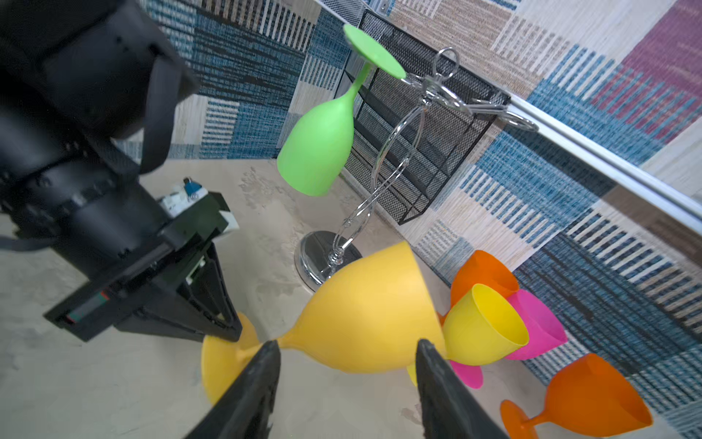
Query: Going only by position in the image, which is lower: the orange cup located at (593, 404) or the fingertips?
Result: the orange cup located at (593, 404)
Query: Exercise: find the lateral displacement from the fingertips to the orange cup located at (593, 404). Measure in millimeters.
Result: 322 mm right
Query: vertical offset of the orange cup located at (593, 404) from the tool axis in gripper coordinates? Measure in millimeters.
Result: 262 mm down
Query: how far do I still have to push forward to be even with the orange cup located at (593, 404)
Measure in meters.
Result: 0.127 m
